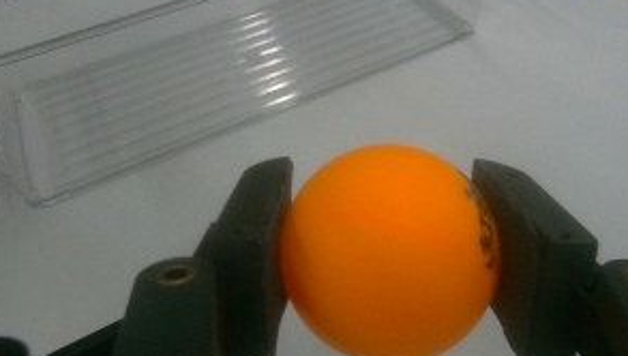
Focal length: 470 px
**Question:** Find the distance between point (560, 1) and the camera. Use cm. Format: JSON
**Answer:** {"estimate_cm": 28.3}

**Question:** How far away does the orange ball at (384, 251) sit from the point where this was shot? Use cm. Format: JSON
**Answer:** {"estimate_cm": 6.4}

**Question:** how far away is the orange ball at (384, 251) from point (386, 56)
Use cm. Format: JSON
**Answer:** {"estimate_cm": 21.1}

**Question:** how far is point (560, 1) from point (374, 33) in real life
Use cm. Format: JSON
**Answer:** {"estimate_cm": 12.4}

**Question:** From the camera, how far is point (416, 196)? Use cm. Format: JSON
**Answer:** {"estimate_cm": 6.6}

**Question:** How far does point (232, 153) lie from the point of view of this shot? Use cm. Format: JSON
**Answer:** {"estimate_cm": 22.5}

